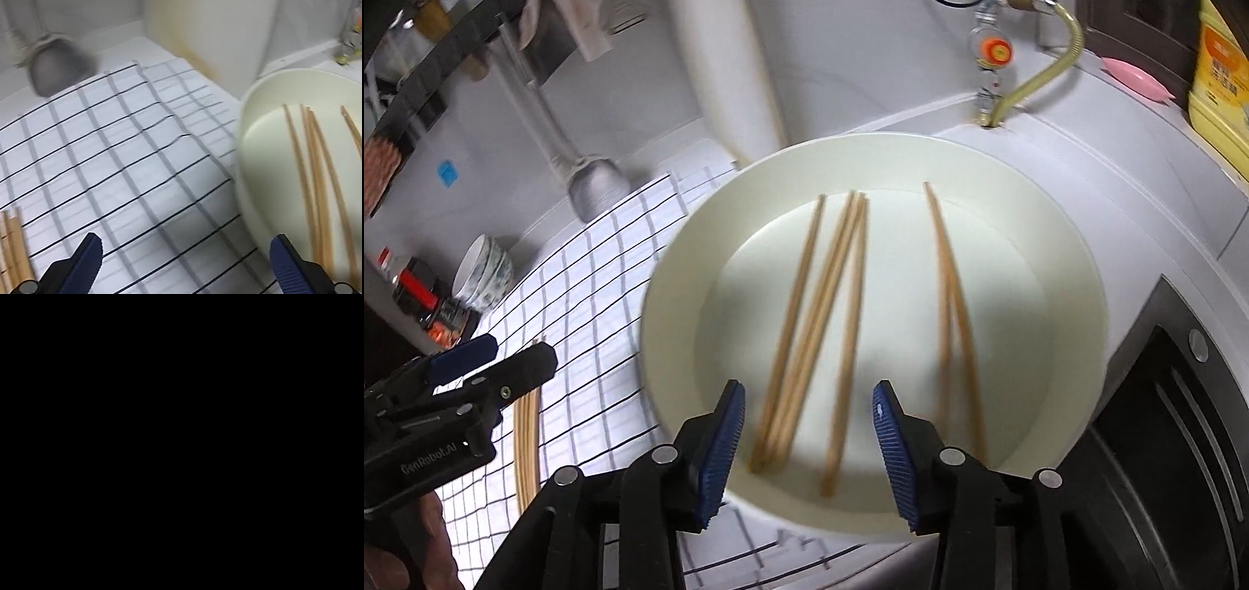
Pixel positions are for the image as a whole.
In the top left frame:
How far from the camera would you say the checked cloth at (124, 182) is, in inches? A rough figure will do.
approx. 11 in
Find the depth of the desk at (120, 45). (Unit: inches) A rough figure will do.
approx. 19 in
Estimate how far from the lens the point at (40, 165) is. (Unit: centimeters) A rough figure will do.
approx. 30 cm
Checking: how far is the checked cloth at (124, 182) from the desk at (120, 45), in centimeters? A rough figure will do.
approx. 32 cm
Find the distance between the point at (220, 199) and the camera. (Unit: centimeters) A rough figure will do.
approx. 27 cm
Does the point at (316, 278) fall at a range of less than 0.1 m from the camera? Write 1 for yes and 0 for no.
1
